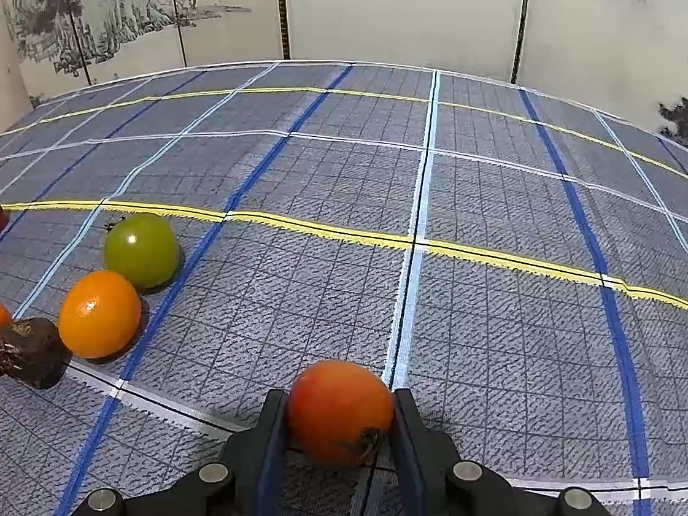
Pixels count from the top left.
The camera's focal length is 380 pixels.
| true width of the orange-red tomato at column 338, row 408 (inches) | 1.2 |
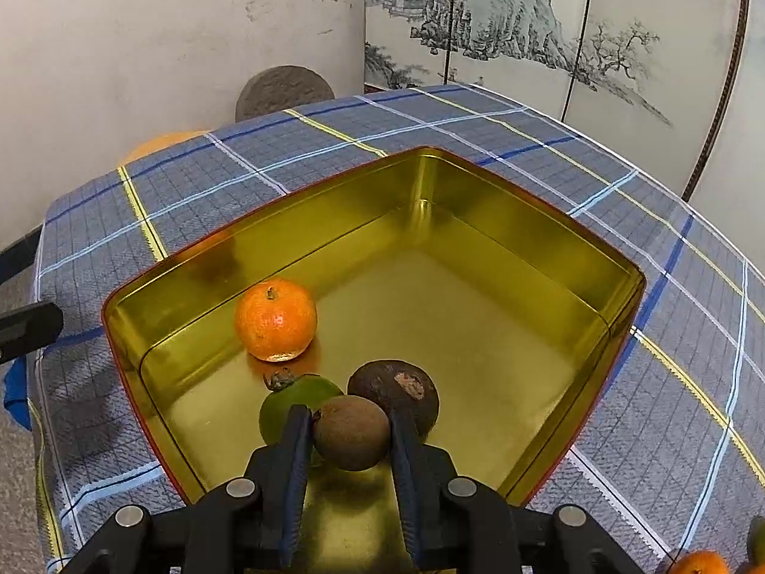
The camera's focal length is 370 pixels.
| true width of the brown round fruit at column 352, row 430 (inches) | 0.9 |
